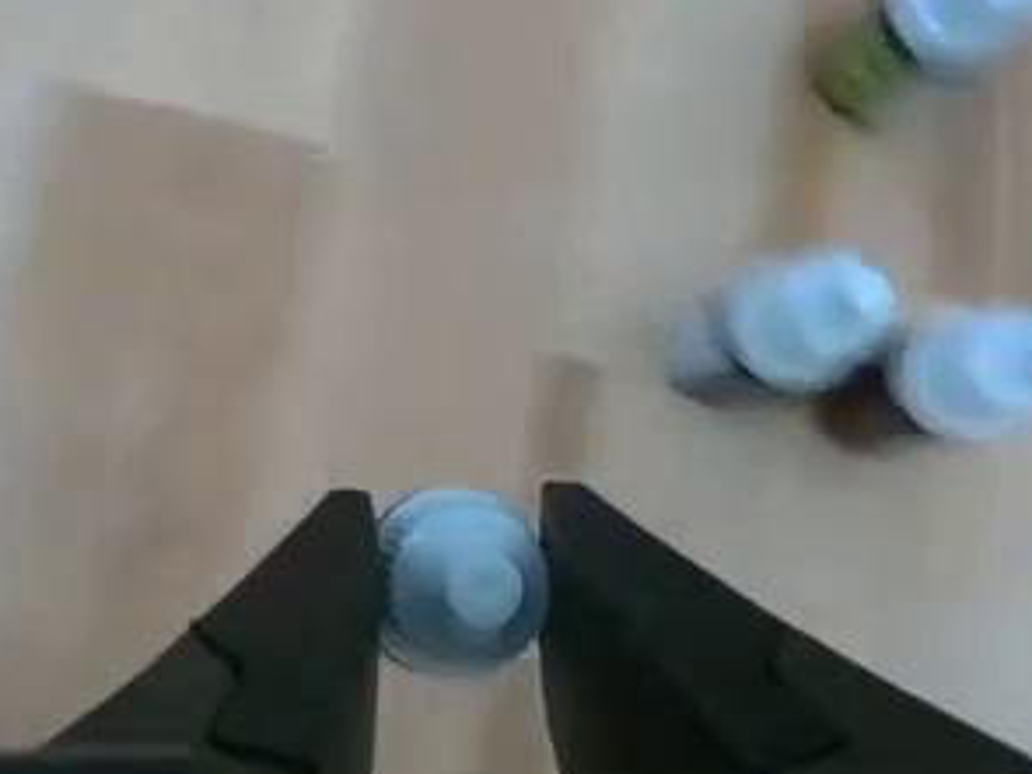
[request] To put the small white-capped bottle at 967,1 where the tiny white-capped bottle at 781,334 is, should it go right or left in the photo?
[reply] Left.
[request] Is the tiny white-capped bottle at 781,334 narrow enough for the robot's fingers, which open to 3.3 cm? Yes or no?
[reply] Yes.
[request] To reach the tiny white-capped bottle at 781,334 in this image, which way should the small white-capped bottle at 967,1 go vertically?
[reply] Down.
